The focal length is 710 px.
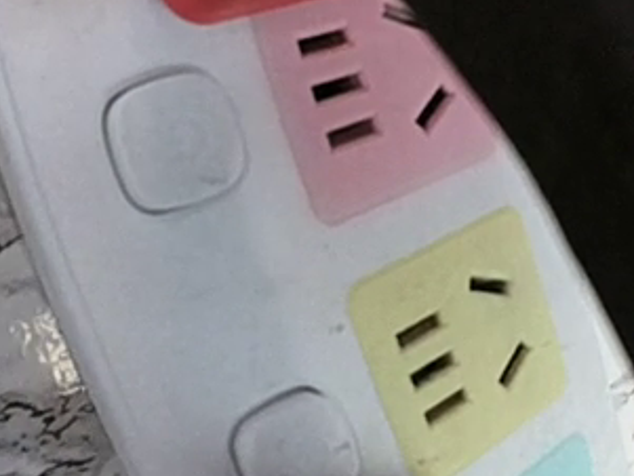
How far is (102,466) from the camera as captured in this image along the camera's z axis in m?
0.110

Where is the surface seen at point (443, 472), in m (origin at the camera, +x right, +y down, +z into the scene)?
(0.018, 0.035, 0.100)

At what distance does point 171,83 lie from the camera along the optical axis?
81 mm

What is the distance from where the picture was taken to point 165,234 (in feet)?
0.268

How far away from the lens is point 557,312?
0.112 meters

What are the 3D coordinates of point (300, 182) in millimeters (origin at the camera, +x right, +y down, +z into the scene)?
(-2, -7, 89)

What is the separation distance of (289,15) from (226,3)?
16 mm

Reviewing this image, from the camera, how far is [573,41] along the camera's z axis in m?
0.027

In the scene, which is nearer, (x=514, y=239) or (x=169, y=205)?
(x=169, y=205)

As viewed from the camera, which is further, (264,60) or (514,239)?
(514,239)

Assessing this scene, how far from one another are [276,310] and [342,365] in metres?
0.012

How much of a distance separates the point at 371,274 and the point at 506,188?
0.092ft

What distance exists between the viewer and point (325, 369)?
9.1cm

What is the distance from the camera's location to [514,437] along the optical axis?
0.350ft

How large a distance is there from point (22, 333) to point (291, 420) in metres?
0.046

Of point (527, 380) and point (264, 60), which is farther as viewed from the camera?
point (527, 380)

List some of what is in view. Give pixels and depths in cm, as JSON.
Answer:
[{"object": "white power strip", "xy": [177, 295], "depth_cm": 8.2}]

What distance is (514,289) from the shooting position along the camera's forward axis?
0.352ft
